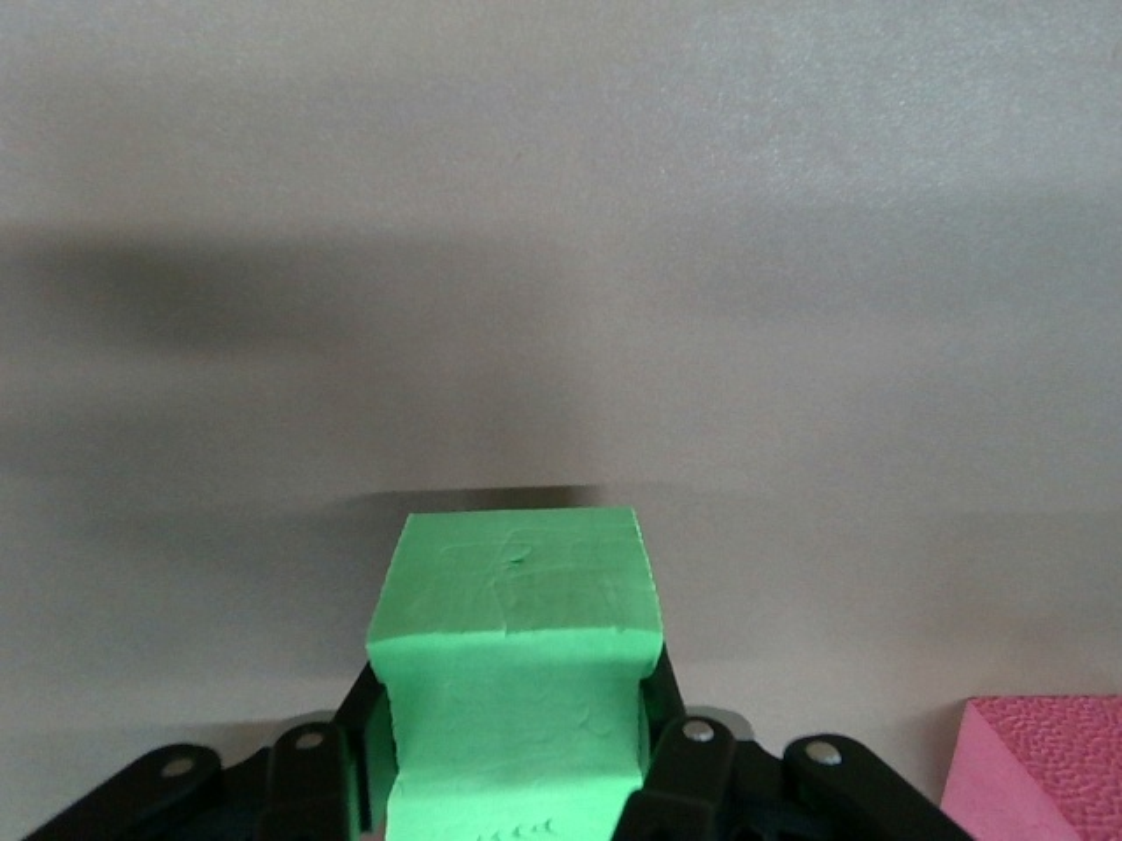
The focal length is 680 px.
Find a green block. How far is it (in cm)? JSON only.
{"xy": [516, 638], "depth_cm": 13.3}
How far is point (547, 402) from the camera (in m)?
0.201
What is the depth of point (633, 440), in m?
0.205
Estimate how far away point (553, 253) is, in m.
0.187
